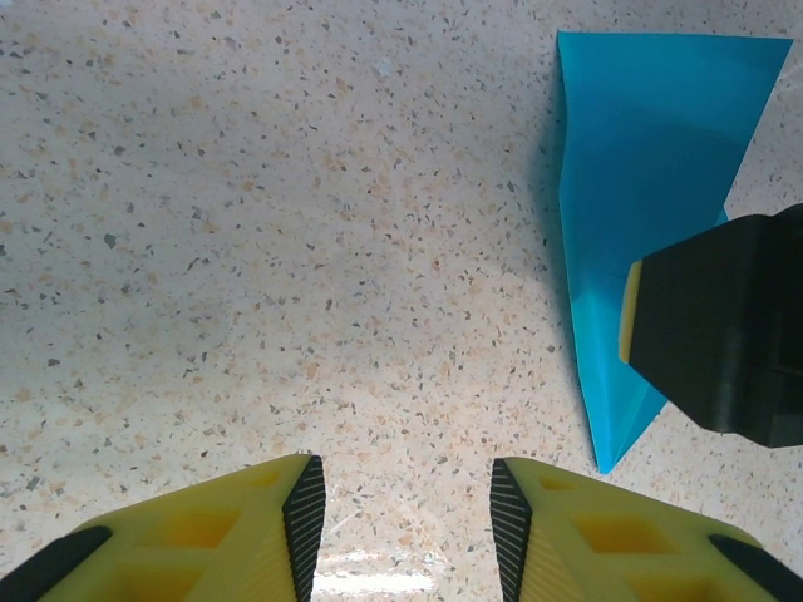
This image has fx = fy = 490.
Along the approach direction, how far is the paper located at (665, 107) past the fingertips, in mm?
176 millimeters
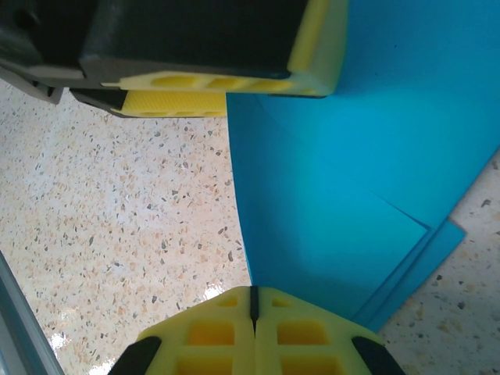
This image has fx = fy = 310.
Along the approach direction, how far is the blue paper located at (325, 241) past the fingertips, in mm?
18 millimeters
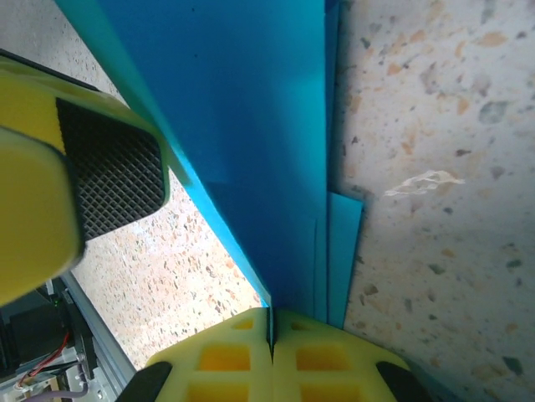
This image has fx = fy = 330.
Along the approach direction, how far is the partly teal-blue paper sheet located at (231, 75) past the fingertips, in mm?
8 millimeters
